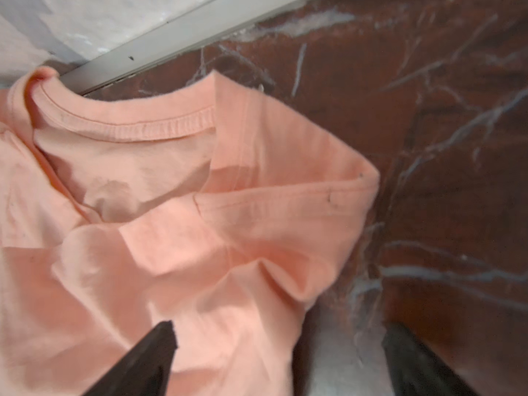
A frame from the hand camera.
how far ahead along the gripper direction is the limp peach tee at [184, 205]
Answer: 4.3 cm
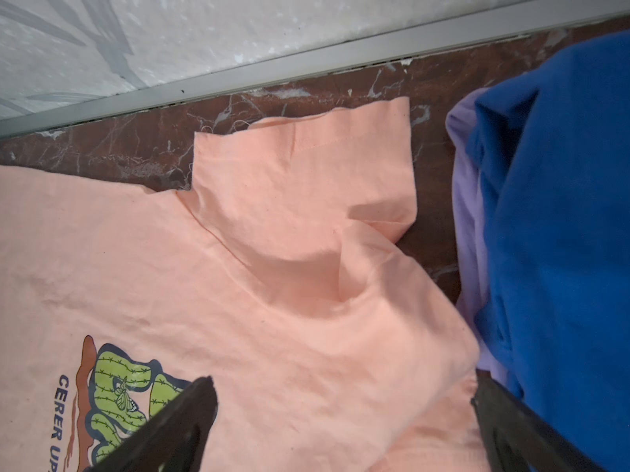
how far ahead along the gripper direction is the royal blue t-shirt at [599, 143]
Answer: 4.7 cm
